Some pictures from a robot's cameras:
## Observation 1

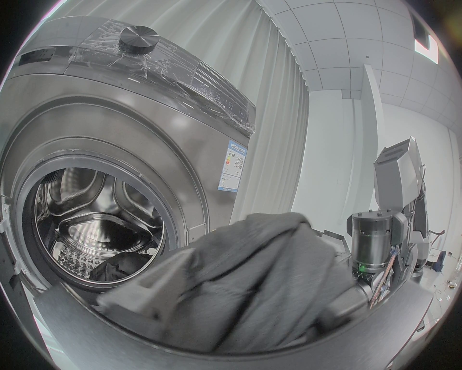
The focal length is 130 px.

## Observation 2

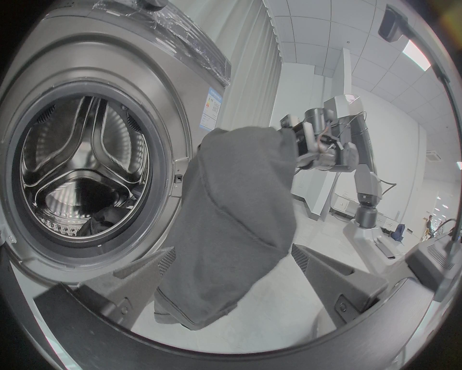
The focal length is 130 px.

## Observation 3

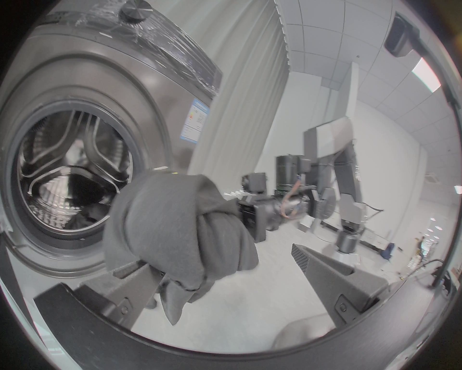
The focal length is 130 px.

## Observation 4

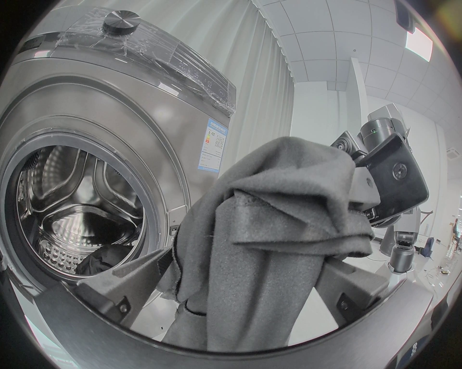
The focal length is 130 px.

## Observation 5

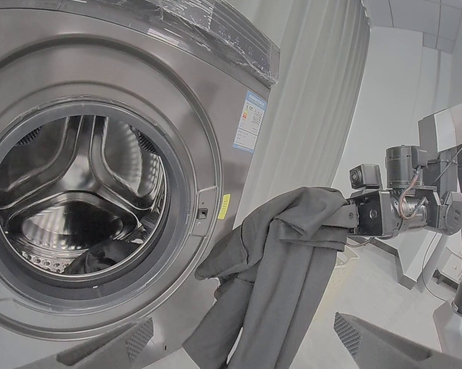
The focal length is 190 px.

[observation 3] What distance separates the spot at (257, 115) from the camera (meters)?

1.58

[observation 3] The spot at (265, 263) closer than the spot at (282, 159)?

no

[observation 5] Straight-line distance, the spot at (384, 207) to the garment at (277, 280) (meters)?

0.15

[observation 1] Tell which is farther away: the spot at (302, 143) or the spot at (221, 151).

spot at (302, 143)

